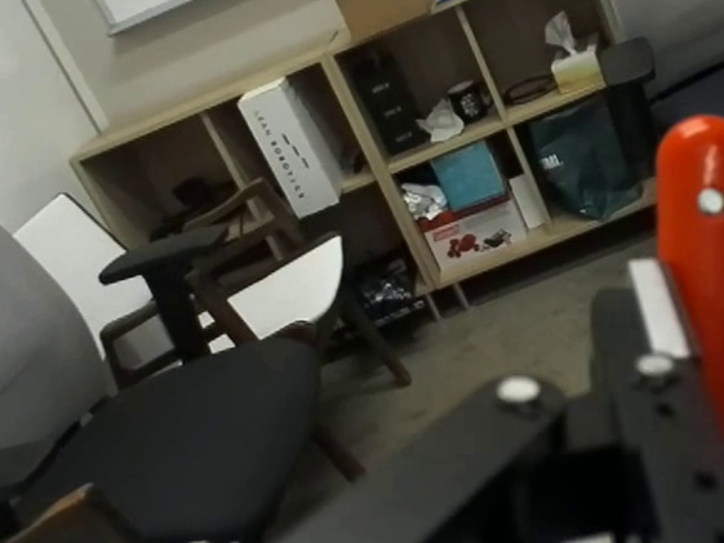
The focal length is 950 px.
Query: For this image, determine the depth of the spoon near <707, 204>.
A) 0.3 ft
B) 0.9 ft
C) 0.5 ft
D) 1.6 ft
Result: C
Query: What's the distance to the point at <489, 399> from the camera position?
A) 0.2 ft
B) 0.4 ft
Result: B
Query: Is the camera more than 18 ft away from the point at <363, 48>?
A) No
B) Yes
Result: A
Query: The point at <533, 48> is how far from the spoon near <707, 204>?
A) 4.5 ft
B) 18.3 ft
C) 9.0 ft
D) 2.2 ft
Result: C
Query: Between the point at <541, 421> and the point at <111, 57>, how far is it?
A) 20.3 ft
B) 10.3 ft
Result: B
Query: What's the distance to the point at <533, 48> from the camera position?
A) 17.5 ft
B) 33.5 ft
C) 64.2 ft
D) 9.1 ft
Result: D
